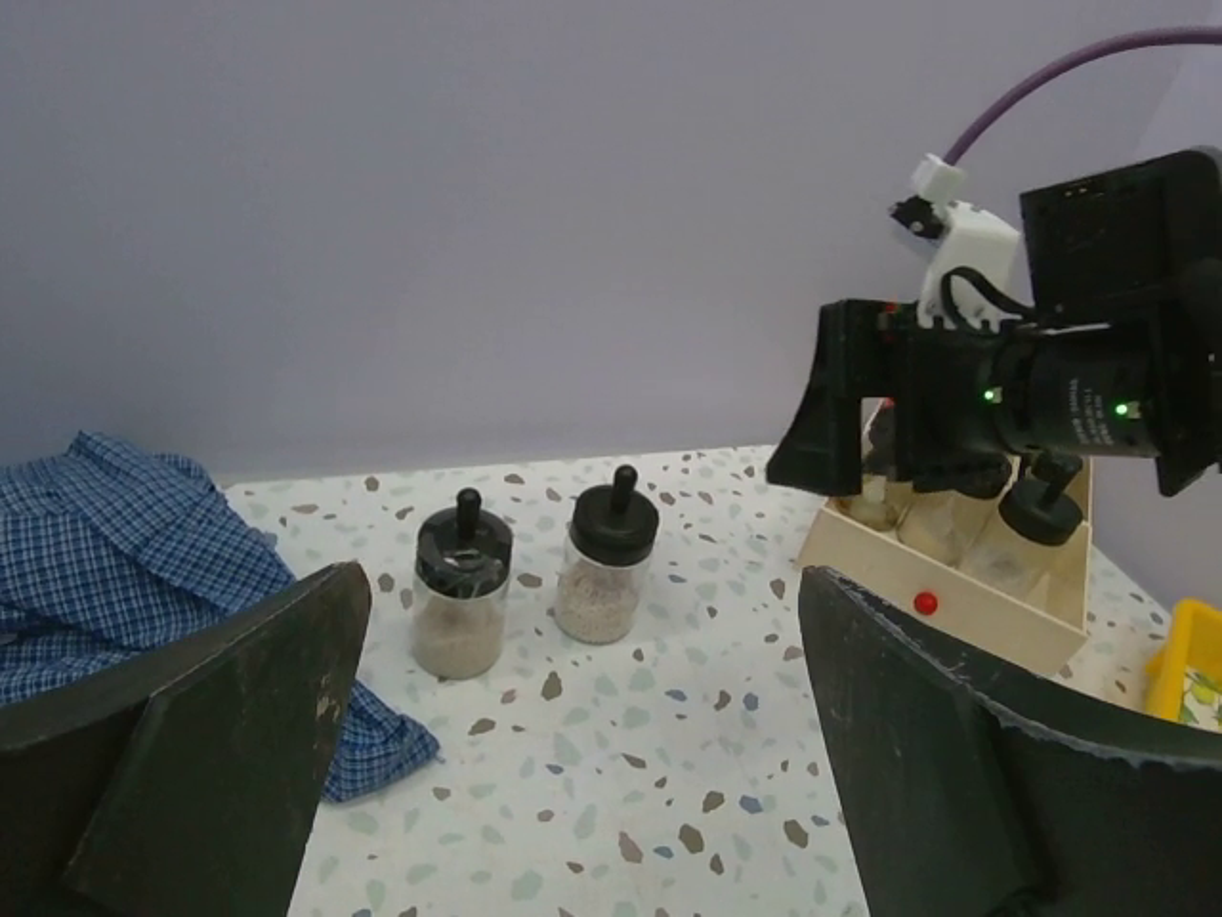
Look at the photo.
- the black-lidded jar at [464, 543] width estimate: 58 millimeters
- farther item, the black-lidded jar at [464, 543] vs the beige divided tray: the beige divided tray
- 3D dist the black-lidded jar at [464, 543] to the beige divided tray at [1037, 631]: 452 millimeters
